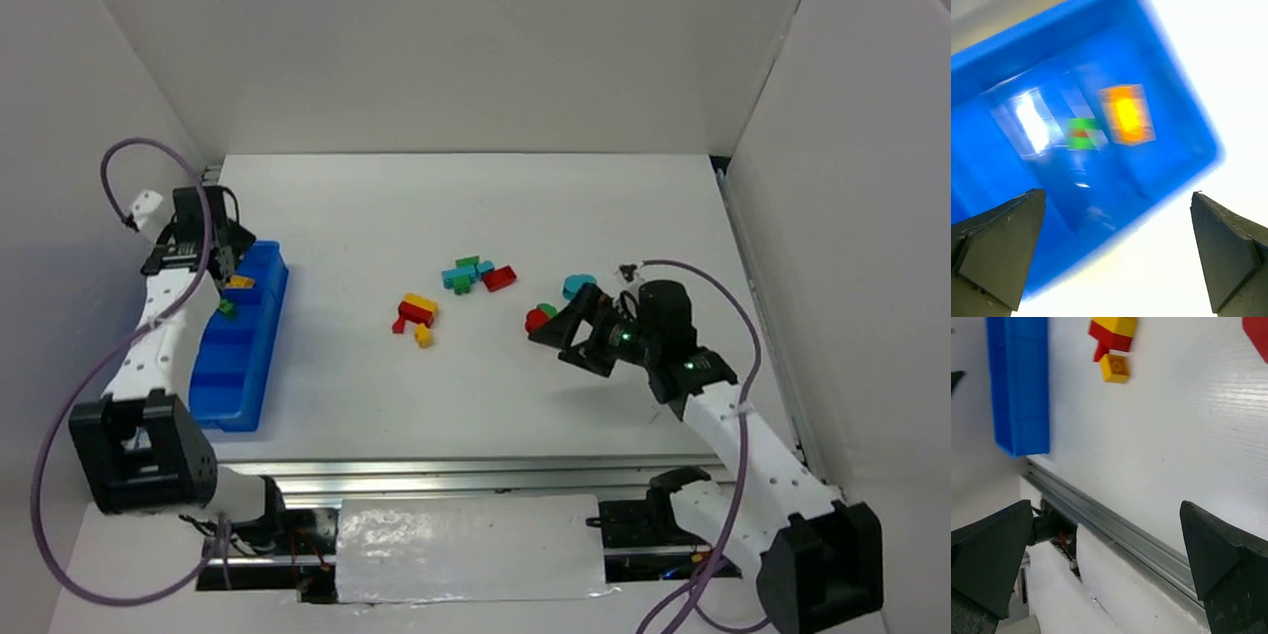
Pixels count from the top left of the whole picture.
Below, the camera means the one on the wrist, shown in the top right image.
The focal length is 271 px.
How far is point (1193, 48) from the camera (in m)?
0.352
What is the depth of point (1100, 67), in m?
0.316
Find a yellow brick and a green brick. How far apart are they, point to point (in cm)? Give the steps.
Yellow brick: pixel (1127, 114), depth ≈ 30.7 cm
Green brick: pixel (1081, 132), depth ≈ 28.2 cm
Gap in the image plane ≈ 5.4 cm
Depth gap = 30.7 - 28.2 = 2.5 cm
Straight-line distance = √(gap in the image plane² + depth gap²) = √(5.4² + 2.5²) = 6.0 cm
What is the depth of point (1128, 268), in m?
0.339
